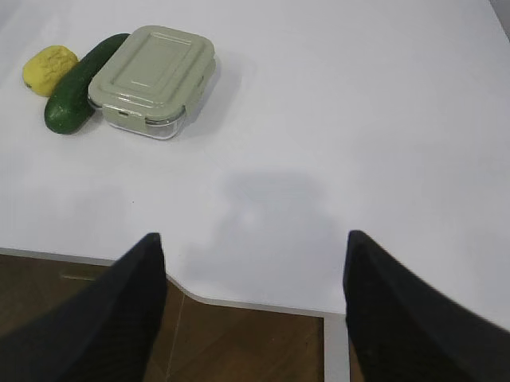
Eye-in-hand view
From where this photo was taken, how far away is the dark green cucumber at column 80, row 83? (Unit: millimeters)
415
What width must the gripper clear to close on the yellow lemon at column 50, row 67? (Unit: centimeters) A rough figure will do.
4
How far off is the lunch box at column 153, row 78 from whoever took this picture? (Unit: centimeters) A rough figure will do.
40
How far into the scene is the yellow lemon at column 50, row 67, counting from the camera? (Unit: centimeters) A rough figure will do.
43
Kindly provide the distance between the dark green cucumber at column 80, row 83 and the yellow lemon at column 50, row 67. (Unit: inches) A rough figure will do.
2
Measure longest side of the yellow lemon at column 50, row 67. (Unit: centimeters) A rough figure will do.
6
